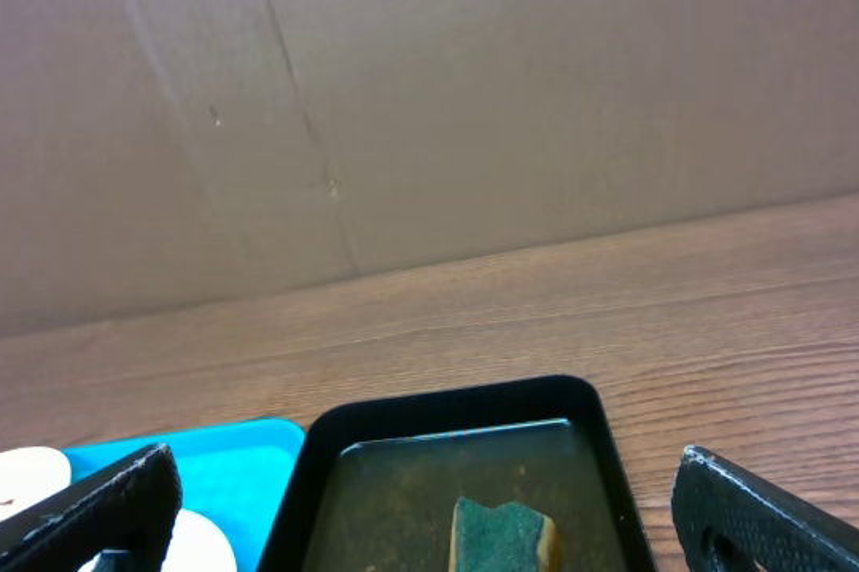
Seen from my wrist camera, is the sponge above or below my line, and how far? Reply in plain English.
A correction of 14.4 cm down.
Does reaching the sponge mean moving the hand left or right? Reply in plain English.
Right, I think.
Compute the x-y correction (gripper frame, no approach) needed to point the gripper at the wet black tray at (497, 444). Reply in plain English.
Move the gripper 4.8 cm to the right and 16.8 cm down.
